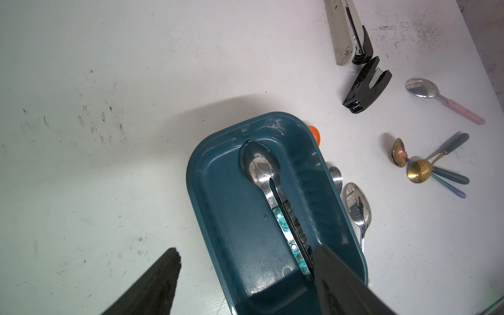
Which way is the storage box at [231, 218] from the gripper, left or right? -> Going by the photo, left.
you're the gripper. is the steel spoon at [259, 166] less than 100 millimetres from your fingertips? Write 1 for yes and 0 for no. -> 0
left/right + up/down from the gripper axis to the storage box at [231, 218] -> It's 25 millimetres left and 101 millimetres down.
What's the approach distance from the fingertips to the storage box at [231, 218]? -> 124 millimetres from the fingertips.
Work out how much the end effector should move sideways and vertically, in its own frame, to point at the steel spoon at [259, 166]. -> Shift 14 millimetres right and 39 millimetres down.
